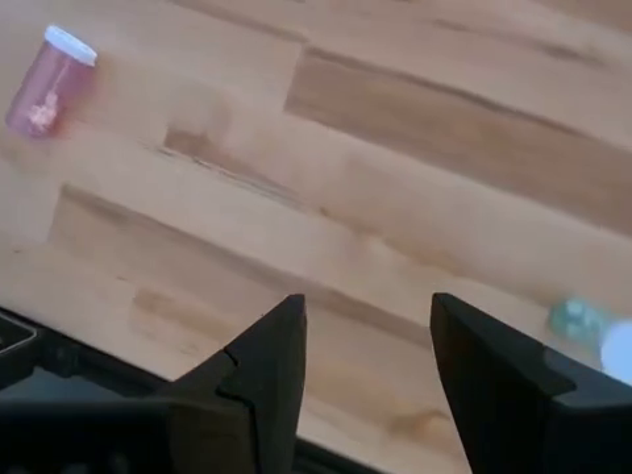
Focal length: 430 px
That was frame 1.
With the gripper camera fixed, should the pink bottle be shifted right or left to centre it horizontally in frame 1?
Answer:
right
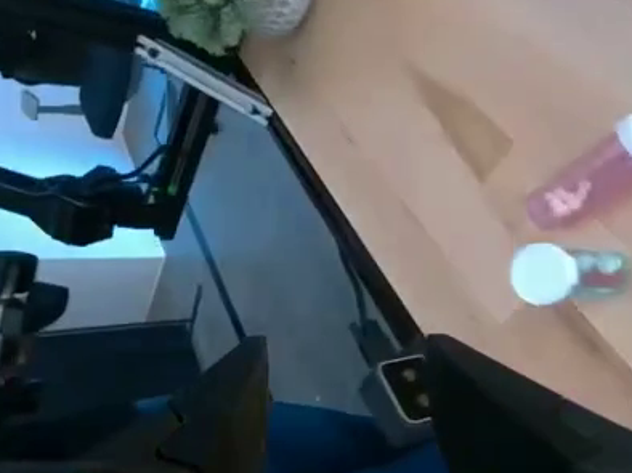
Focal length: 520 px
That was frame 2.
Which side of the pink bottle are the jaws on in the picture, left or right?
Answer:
left
